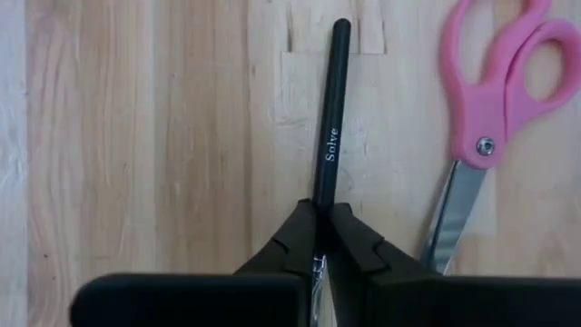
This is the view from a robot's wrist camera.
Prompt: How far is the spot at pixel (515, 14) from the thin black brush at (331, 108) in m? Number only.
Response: 0.072

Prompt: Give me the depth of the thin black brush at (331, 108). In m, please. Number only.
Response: 0.093

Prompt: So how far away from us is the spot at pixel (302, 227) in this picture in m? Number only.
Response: 0.081

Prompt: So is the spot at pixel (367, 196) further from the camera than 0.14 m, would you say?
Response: No.

